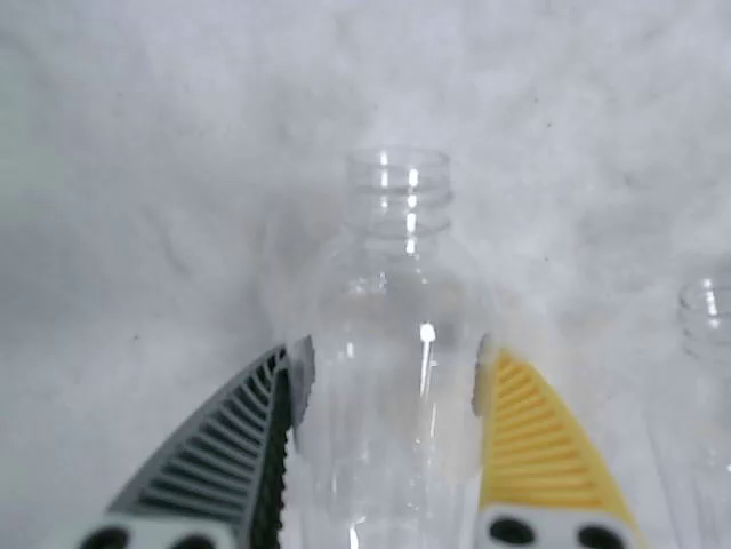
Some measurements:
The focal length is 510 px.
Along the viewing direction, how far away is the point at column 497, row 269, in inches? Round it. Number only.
5
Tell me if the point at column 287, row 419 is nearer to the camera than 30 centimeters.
yes
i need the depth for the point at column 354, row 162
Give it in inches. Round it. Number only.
5
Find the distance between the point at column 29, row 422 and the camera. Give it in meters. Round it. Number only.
0.14
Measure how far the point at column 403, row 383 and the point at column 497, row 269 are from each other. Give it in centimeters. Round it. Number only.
4
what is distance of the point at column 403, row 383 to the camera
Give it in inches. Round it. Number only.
5
